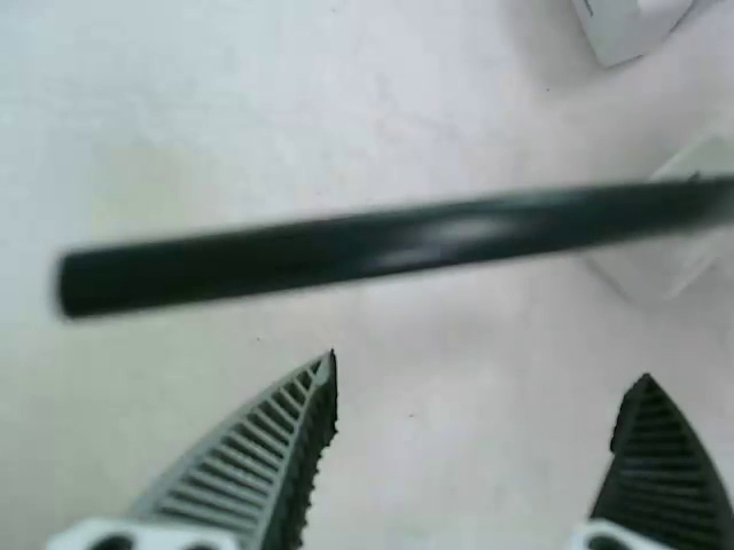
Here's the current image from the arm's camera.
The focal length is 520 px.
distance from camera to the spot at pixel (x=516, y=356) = 0.165 m
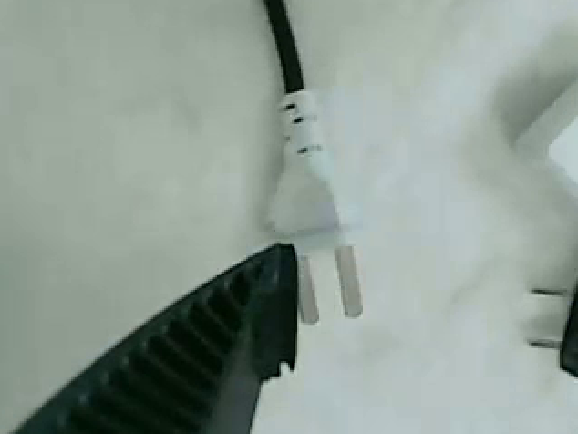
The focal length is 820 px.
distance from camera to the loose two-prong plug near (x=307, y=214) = 0.194 m
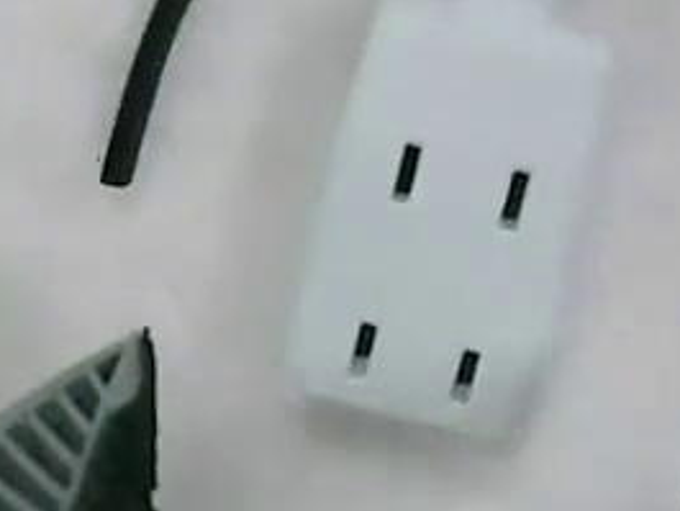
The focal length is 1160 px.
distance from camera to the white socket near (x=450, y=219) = 0.153 m
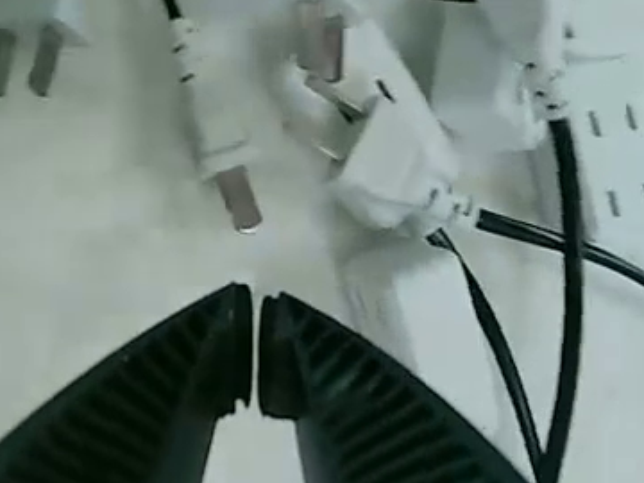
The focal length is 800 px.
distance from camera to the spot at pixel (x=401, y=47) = 0.217 m
